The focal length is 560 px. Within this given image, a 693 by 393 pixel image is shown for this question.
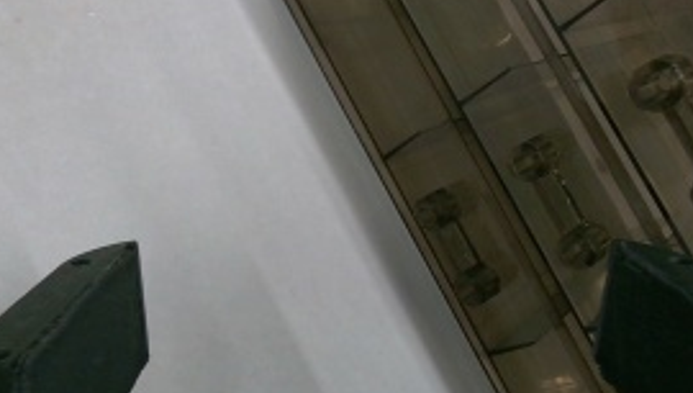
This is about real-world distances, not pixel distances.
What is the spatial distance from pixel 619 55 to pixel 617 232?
4.3 cm

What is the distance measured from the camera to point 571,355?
0.16 m

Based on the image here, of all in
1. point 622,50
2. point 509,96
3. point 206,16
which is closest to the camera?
point 622,50

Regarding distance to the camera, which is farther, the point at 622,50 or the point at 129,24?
the point at 129,24

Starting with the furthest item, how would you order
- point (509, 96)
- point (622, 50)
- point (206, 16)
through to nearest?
point (206, 16) > point (509, 96) > point (622, 50)

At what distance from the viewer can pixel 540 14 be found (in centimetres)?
13.9

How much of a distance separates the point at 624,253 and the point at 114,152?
0.374 ft

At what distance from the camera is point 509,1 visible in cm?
14.4

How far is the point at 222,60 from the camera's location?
169 millimetres

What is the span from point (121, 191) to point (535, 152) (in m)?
0.10

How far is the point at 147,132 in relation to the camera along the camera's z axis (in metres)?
0.14

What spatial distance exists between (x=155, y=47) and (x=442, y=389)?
13.0cm

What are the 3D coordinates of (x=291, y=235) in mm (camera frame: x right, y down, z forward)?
(-16, 11, 158)

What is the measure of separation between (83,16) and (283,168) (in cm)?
6.7

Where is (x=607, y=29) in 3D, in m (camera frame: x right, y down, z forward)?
(0.058, -0.037, 0.130)

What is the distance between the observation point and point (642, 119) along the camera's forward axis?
0.424 feet

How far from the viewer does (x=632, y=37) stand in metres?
0.13

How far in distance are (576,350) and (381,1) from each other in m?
0.12

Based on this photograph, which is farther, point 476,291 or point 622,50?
point 476,291

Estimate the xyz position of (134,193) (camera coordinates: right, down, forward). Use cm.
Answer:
(-5.2, -0.1, 13.6)

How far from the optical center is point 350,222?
0.17 m

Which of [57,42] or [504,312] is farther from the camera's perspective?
[504,312]

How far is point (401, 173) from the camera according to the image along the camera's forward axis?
0.18 m
